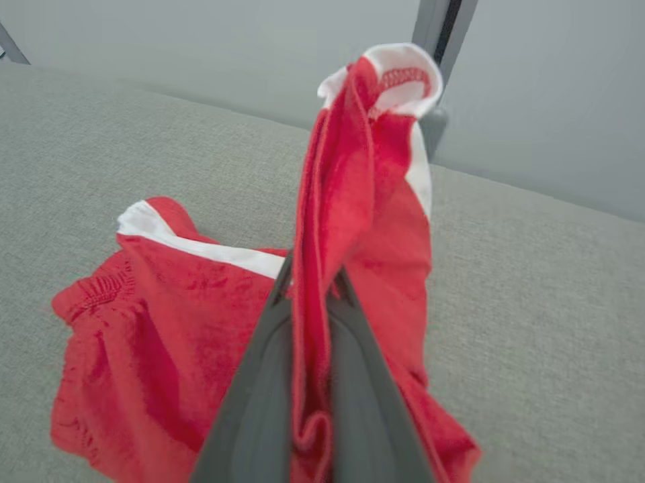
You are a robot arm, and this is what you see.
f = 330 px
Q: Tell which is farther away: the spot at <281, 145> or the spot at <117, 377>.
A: The spot at <281, 145>.
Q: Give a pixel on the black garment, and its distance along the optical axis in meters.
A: I can't spot any black garment.
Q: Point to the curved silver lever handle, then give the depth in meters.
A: I don't see the curved silver lever handle anywhere in the frame.
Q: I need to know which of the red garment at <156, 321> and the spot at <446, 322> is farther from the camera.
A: The spot at <446, 322>.
